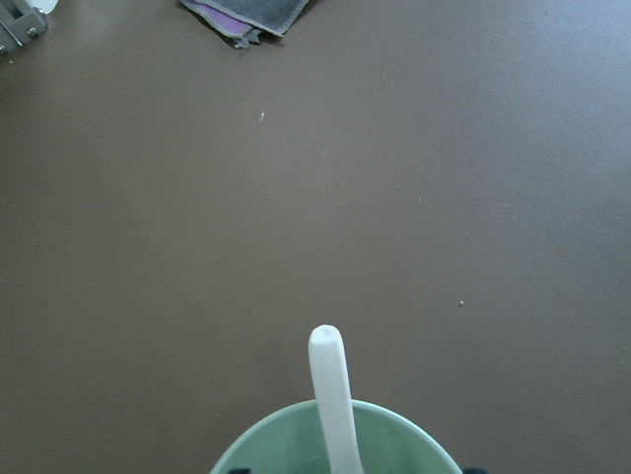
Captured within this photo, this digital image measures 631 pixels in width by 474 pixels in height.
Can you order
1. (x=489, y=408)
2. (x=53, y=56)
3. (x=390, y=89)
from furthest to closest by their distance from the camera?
1. (x=53, y=56)
2. (x=390, y=89)
3. (x=489, y=408)

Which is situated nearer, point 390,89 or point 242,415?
point 242,415

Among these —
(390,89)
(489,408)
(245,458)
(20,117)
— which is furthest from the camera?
(20,117)

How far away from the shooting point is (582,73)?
1.148ft

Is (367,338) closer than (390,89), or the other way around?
(367,338)

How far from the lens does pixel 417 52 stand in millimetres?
379

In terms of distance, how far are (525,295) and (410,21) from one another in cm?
25.5

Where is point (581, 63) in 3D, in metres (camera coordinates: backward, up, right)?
(-0.354, 0.134, 0.206)

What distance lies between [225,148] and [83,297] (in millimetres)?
151

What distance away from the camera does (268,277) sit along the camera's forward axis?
309 mm

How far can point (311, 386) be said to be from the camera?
0.907 feet

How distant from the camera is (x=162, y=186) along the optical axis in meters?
0.353

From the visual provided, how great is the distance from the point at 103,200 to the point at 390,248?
0.733ft

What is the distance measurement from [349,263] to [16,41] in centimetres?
39.8

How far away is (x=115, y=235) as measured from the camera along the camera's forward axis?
1.112 ft

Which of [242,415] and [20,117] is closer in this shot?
[242,415]

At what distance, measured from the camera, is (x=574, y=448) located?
0.245 metres

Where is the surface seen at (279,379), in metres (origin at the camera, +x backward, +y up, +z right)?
(-0.280, -0.088, -0.023)

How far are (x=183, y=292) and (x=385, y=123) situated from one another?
7.69 inches

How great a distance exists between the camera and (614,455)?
24.1 centimetres

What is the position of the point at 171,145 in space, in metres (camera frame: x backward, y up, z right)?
(-0.369, 0.073, -0.118)

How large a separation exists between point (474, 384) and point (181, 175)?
0.254m

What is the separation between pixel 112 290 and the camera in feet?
1.048
